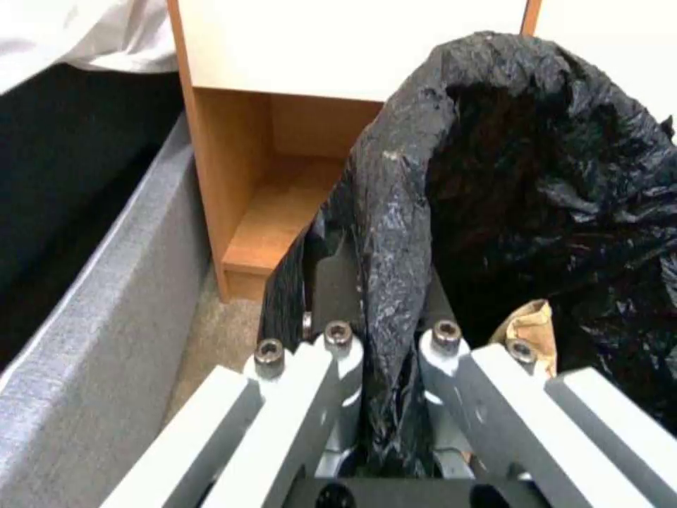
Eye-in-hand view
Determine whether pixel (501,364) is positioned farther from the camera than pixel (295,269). no
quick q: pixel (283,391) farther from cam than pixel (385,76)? no
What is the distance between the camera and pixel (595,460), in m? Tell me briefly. Approximately 0.060 meters.
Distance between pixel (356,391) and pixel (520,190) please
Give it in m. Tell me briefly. Approximately 0.148 meters.
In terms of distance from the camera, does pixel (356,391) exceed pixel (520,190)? no
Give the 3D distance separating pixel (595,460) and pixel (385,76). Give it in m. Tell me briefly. Best guess: 0.350 meters.
